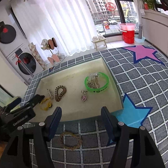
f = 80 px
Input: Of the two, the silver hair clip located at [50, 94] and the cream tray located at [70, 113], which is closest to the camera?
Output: the cream tray
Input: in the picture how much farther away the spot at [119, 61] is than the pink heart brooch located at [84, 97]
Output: 6.0 cm
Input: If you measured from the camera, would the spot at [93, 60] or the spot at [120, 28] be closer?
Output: the spot at [93, 60]
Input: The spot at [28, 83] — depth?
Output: 125.8 cm
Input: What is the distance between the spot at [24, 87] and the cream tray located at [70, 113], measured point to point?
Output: 106.2 cm
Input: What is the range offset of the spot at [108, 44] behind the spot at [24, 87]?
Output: 72.0 cm
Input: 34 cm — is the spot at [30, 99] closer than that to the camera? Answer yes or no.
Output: yes
